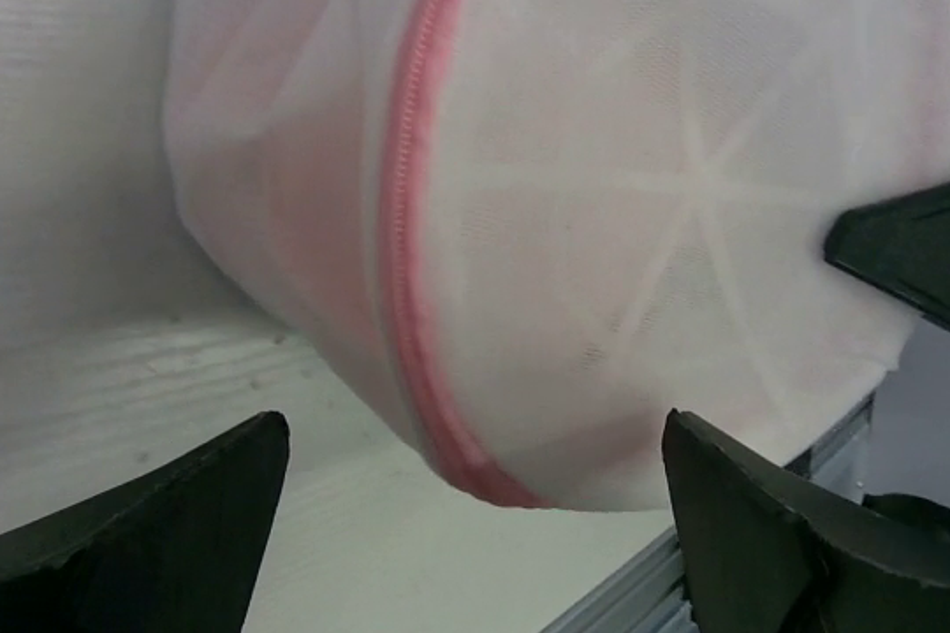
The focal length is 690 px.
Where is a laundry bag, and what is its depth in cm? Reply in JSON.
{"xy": [532, 139], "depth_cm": 11.2}
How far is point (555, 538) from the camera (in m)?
0.345
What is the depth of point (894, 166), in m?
0.167
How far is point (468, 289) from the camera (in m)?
0.112
